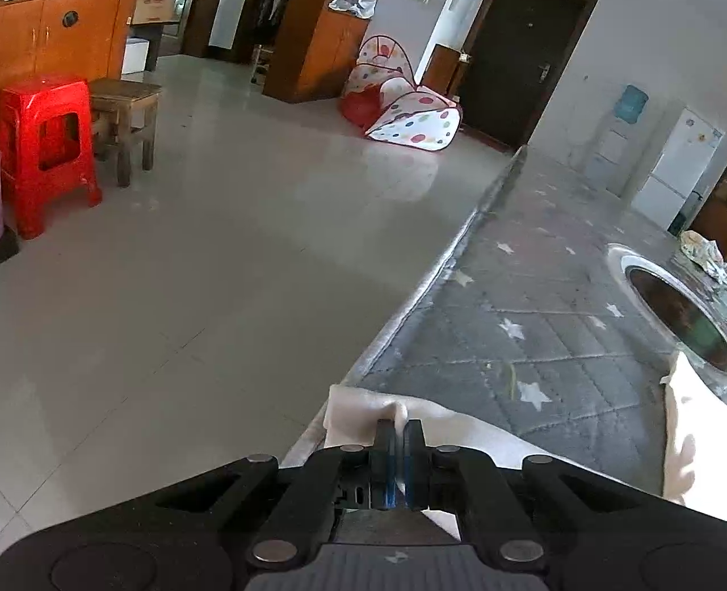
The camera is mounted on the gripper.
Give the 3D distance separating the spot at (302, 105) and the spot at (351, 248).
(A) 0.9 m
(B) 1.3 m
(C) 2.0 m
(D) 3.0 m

C

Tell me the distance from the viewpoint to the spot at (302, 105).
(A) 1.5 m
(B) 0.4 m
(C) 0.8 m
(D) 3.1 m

D

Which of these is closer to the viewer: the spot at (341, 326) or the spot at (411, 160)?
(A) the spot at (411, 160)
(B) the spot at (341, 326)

B

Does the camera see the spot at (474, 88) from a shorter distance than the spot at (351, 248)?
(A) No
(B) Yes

A

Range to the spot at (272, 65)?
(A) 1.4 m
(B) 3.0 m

B

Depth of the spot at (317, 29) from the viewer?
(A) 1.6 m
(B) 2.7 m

B

